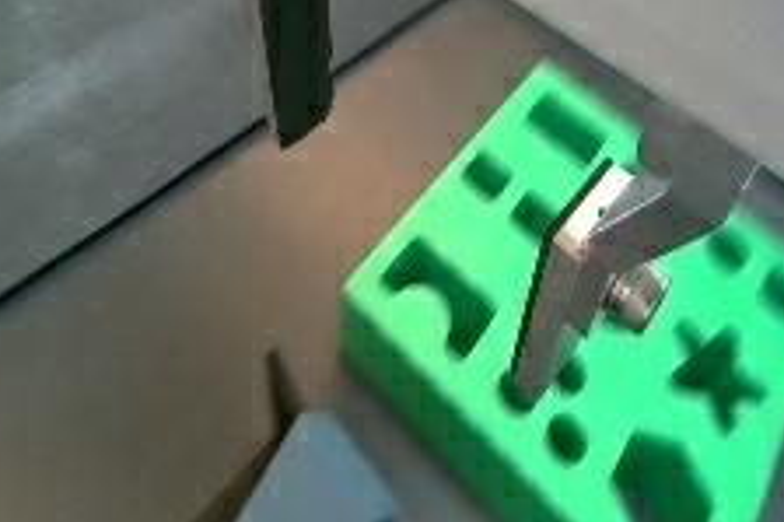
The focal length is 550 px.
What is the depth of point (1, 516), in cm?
29.1
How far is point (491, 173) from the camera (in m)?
0.378
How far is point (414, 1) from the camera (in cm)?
50.2
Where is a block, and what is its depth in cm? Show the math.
Position in the image: (638, 481)
Edges: (493, 508), (749, 215)
Apparent size = sqrt((749 - 493)**2 + (508 - 215)**2) = 389 px
Real size ~ 24.0 cm
Distance = focal length * real size / apparent size = 550 * 24.0 / 389 = 33.9 cm
